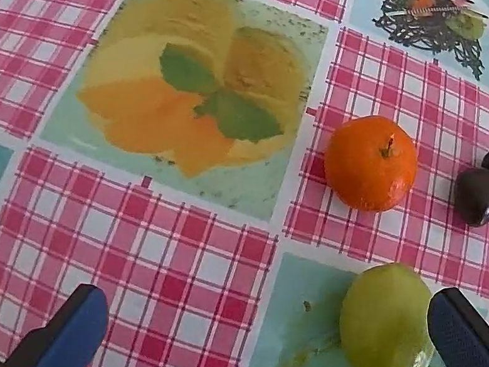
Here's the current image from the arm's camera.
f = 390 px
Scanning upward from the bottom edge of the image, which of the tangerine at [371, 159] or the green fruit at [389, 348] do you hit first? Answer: the green fruit
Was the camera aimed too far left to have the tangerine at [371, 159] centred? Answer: yes
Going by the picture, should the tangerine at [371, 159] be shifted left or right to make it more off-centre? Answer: right
